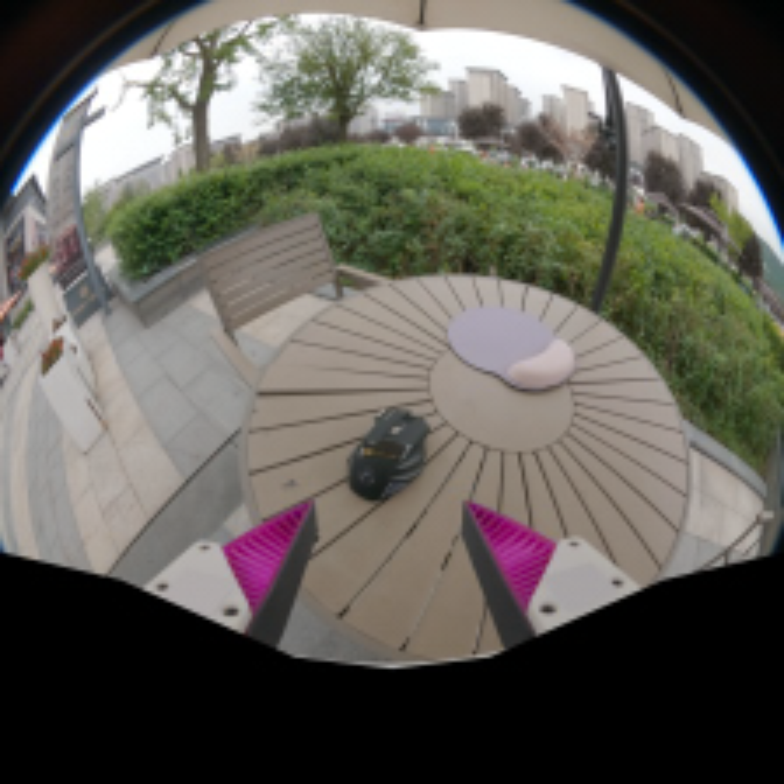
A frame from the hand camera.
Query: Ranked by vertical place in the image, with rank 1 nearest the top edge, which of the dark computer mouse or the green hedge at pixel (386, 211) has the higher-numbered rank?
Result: the dark computer mouse
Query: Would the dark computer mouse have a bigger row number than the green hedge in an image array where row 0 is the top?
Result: yes
